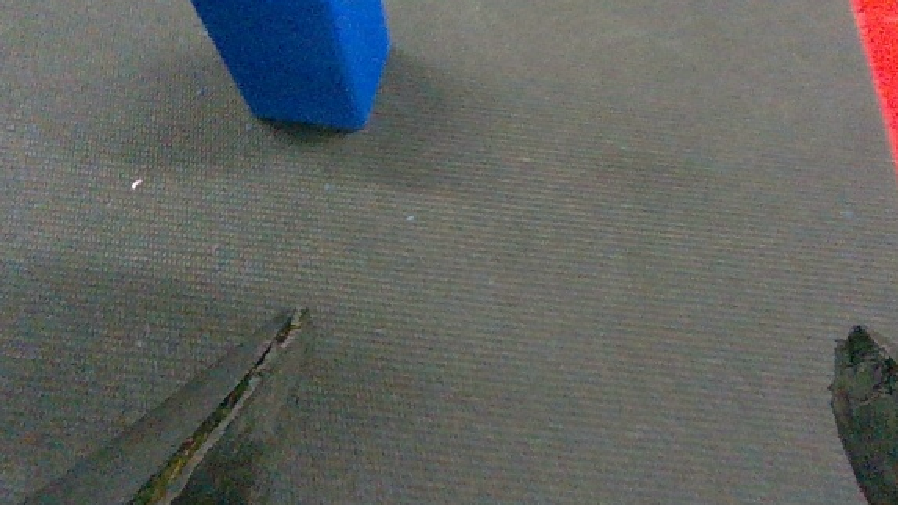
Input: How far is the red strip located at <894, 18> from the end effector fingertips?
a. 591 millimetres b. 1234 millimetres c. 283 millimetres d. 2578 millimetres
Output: c
